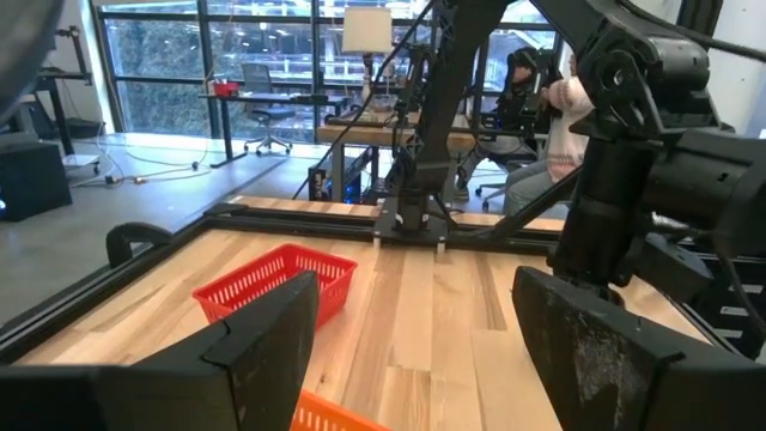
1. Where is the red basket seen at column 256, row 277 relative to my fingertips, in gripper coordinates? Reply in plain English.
The TCP reaches the red basket seen at column 256, row 277 after a tool-frame translation of 16.9 cm to the left, 17.2 cm down and 32.3 cm forward.
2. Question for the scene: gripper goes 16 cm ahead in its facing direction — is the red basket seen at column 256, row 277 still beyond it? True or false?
true
